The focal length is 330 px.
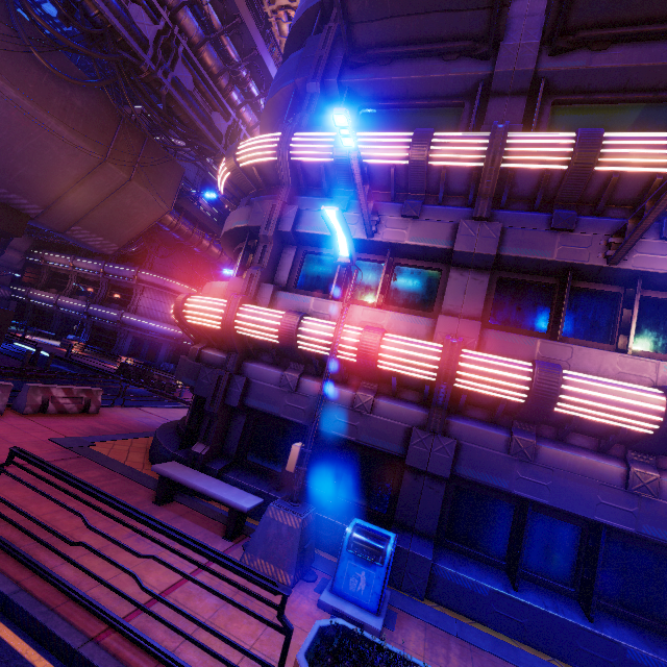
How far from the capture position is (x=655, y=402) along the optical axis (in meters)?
5.24

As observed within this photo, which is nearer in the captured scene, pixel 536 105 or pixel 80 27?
pixel 536 105

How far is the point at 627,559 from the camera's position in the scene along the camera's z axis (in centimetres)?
611

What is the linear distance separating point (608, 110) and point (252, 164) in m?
8.90

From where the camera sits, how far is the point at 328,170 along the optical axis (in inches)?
338

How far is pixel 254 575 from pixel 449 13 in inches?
462

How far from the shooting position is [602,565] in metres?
6.19

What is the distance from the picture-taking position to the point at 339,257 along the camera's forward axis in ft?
21.2

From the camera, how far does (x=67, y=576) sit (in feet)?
14.9

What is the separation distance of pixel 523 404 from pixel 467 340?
1603 mm

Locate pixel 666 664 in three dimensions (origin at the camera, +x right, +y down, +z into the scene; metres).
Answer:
(5.18, 5.14, 5.18)

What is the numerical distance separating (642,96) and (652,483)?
8306mm

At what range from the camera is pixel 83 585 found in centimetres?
447

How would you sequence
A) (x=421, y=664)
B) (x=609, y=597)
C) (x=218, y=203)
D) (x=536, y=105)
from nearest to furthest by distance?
(x=421, y=664)
(x=609, y=597)
(x=536, y=105)
(x=218, y=203)

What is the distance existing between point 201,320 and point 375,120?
24.9ft

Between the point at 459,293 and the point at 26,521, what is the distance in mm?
9143

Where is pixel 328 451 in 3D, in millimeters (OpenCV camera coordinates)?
(-114, 2876, 8109)

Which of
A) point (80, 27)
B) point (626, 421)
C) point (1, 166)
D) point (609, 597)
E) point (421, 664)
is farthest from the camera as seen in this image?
point (1, 166)

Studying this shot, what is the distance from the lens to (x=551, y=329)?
7.07 m

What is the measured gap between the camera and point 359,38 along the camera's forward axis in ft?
29.6

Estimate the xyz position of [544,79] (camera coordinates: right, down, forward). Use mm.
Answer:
(5013, -6028, 7922)

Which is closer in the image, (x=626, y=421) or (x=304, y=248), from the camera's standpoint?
(x=626, y=421)

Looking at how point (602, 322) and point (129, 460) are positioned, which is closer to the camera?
point (602, 322)
